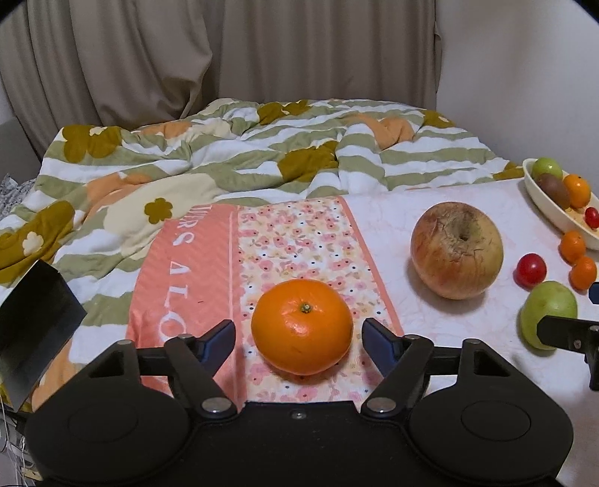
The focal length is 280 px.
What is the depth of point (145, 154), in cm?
70.9
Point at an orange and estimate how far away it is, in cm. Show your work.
Location: (302, 323)
Endpoints: (277, 284), (326, 369)
Size in the image = √((326 − 277)² + (369 − 284)²) = 98 px
Actual size ≈ 5.5 cm
Distance from the camera = focal length × actual size / size in the image = 280 × 5.5 / 98 = 15.7 cm
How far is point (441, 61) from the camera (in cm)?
98.0
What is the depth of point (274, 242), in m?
0.243
